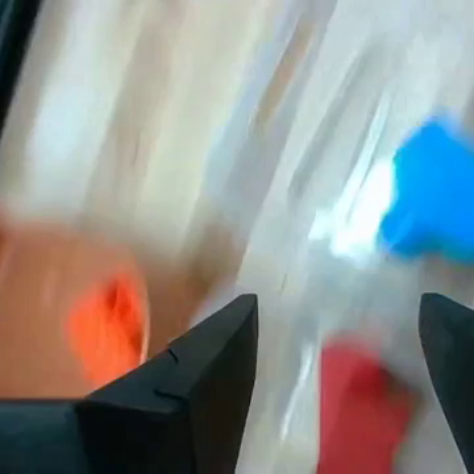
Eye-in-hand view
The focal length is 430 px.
lateral correction for the blue block at (449,196) = right 5.6 cm
sensor-to-red block at (360,396) distance = 22.9 cm
Fingers up or down in cam image for the red block at (360,396) = down
the red block at (360,396) offset left or right of the gripper = right 2.2 cm
